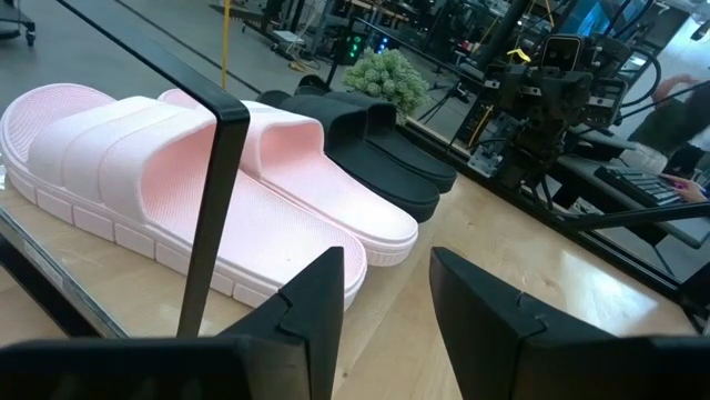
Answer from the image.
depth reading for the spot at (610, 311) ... 19 in
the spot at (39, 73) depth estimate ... 72 in
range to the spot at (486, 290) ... 3 in
